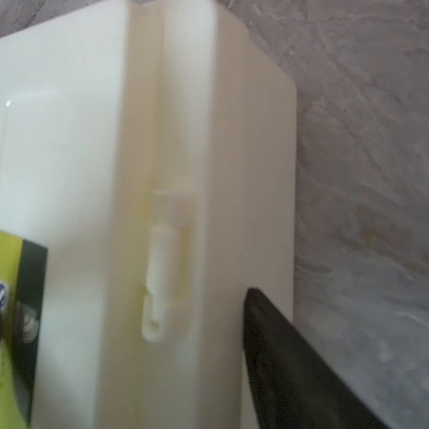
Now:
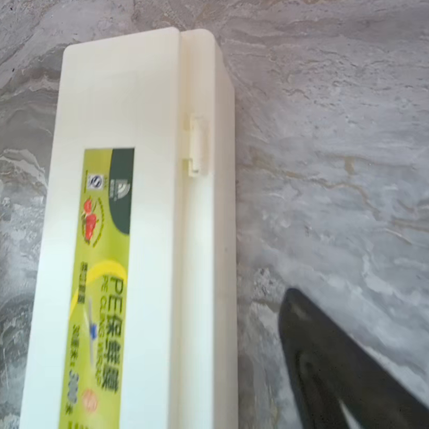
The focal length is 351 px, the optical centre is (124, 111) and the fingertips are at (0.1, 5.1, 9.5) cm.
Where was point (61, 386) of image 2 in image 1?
out of view
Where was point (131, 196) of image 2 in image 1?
[37, 349]
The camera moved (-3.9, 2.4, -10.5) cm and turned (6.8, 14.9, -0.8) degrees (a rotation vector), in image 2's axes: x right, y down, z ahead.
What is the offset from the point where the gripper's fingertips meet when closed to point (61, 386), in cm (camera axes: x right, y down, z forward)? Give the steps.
Same point in image 1: out of view, so can't triangulate
Depth by eye ≈ 15.8 cm
Right of the camera ≈ -2.8 cm
Down from the camera ≈ 11.6 cm
From the fingertips = (right, down, depth) − fingertips = (-2.8, 11.6, 15.8) − (0.1, 5.1, 9.5) = (-2.9, 6.5, 6.3) cm
Would closing now pinch that exact spot? no
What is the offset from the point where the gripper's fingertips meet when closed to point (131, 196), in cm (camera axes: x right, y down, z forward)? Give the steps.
Same point in image 1: (37, 349)
Lens distortion: small
With the camera's turn undone = (37, 349) rotated by (-6.8, -14.9, 0.8) degrees = (-89, 447)
Disparity in y = 447 − 196 = 251 px
Pixels from centre = 447 − 111 = 336 px
Depth = (focal length × move down − pixels from centre × move ahead) ÷ disparity = (351 × 2.4 − 336 × (-10.5)) ÷ 251 = (842.4 − (-3528)) ÷ 251 = 4370.4 ÷ 251 = 17.4 cm
Right of the camera ≈ 0.3 cm
Down from the camera ≈ 3.9 cm
From the fingertips = (right, down, depth) − fingertips = (0.3, 3.9, 17.4) − (0.1, 5.1, 9.5) = (0.2, -1.2, 7.9) cm
Would closing now pinch that exact spot? no
